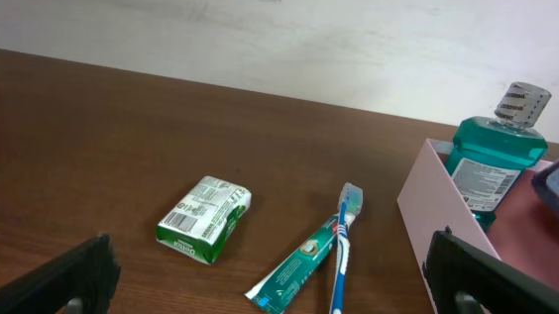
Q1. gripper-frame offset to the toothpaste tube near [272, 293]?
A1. Left: 0.001 meters, down: 0.154 meters, forward: 0.104 meters

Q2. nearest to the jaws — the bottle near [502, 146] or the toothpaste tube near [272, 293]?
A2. closer: the toothpaste tube

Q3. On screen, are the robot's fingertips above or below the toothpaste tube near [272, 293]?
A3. Above

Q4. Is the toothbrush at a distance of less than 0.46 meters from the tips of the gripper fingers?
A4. Yes

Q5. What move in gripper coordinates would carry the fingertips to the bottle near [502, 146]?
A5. Right: 0.217 meters, down: 0.069 meters, forward: 0.198 meters

